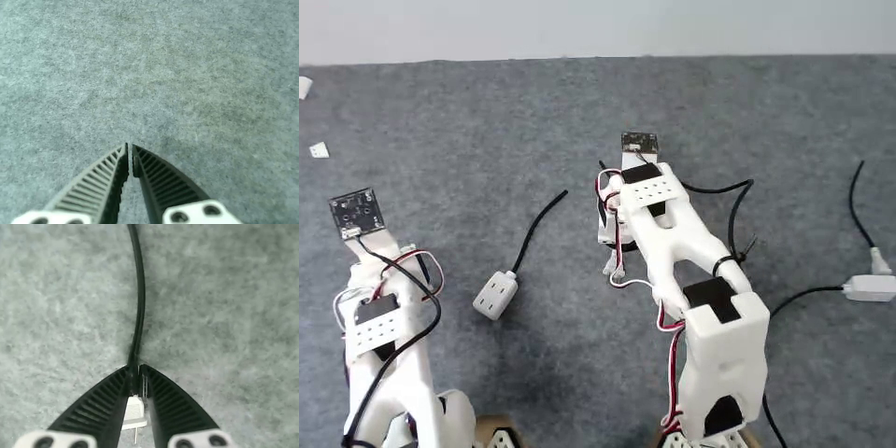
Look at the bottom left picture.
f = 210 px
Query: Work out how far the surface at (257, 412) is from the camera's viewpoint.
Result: 13.6 cm.
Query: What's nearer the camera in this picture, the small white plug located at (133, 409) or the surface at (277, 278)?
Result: The surface at (277, 278).
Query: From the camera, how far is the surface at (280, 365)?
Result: 12.1 cm.
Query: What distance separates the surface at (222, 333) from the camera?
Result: 11.7 cm.
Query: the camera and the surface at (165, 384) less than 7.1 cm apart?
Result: No.
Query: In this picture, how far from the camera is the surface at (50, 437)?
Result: 7.2 cm.
